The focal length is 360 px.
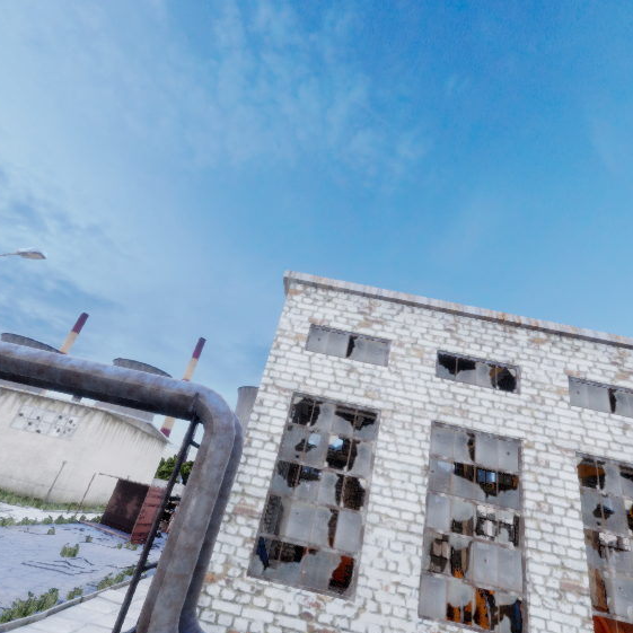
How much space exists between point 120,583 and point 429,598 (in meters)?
10.6

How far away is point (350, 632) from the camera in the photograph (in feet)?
28.0

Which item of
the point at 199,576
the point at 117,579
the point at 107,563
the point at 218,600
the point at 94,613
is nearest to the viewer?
the point at 199,576

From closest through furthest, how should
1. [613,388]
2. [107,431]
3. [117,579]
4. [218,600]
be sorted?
[218,600] < [613,388] < [117,579] < [107,431]

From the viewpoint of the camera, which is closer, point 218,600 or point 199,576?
point 199,576

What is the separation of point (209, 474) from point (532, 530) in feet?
30.4

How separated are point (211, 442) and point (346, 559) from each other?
19.1 m

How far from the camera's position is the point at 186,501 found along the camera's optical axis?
6060 mm

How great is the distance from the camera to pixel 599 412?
1139 centimetres

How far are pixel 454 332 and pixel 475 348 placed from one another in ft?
2.96

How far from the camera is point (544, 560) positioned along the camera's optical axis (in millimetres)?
9331

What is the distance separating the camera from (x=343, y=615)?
8711 mm

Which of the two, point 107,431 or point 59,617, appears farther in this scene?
point 107,431

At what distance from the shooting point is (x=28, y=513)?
2297cm

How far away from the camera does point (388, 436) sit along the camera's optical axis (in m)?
10.9

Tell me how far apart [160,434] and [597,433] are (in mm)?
43984

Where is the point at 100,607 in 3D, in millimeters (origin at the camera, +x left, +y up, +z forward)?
(6184, -8434, 10164)

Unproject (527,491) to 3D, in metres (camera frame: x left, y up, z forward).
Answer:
(-6.24, -5.20, 10.19)

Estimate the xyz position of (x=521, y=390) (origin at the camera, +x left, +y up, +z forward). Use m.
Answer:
(-6.88, -2.54, 11.71)

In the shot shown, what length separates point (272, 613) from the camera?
8727mm

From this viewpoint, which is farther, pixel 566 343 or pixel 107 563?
pixel 107 563

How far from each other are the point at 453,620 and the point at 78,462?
30827mm

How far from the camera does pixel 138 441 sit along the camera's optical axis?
39173 mm
